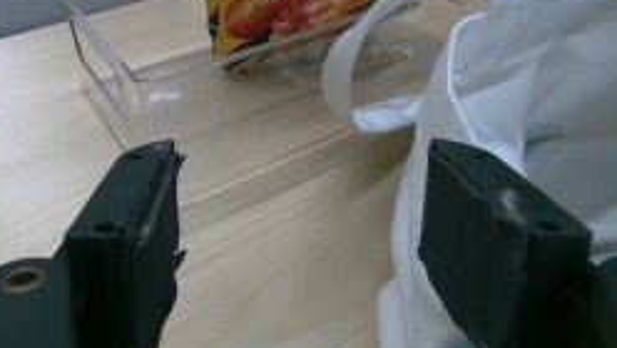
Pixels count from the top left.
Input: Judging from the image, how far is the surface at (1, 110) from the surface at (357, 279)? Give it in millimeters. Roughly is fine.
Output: around 260 mm
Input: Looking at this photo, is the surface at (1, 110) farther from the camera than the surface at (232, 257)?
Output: yep
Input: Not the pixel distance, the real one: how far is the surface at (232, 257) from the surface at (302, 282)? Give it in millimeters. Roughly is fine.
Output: around 36 mm
